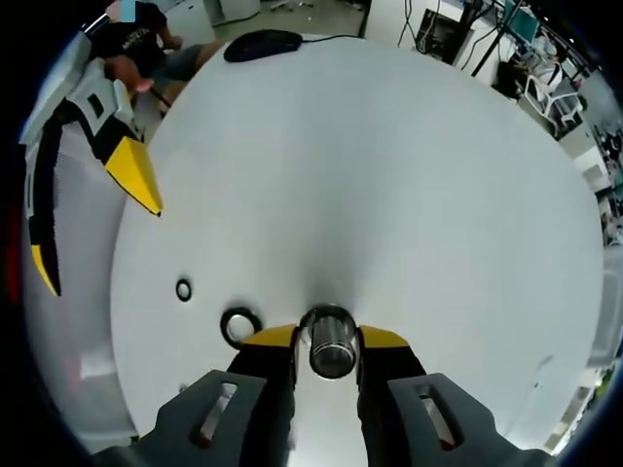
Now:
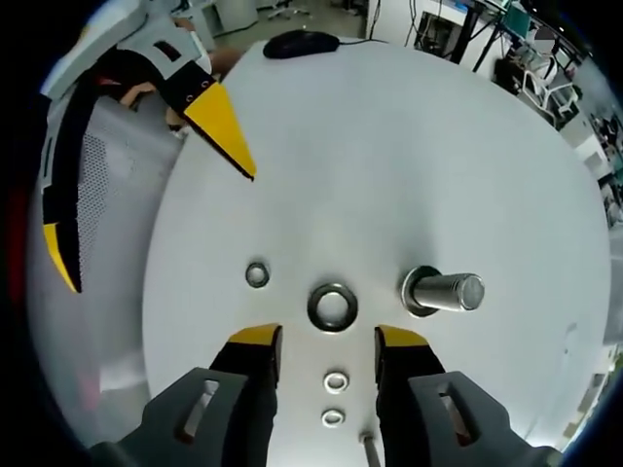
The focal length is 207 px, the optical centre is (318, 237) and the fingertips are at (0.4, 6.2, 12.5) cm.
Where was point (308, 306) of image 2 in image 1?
[220, 324]
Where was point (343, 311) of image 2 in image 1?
[249, 332]
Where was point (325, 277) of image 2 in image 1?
[236, 299]
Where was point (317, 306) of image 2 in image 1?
[226, 325]
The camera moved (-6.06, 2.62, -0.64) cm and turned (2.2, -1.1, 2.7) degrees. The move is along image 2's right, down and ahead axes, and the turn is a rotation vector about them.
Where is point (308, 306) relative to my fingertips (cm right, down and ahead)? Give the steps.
Match in image 1: (220, 324)
Lens distortion: too large to triangulate
Estimated depth: about 14.0 cm
Right of the camera: about -0.7 cm
Down from the camera: about 4.9 cm
From the fingertips = (right, down, depth) - fingertips = (-0.7, 4.9, 14.0) - (0.4, 6.2, 12.5) = (-1.1, -1.3, 1.5) cm
Between the fingers? maybe
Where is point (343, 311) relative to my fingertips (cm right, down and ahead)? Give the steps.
Match in image 1: (249, 332)
Lens distortion: too large to triangulate
Estimated depth: about 13.8 cm
Right of the camera: about 1.7 cm
Down from the camera: about 5.3 cm
From the fingertips = (right, down, depth) - fingertips = (1.7, 5.3, 13.8) - (0.4, 6.2, 12.5) = (1.3, -0.9, 1.3) cm
Between the fingers? maybe
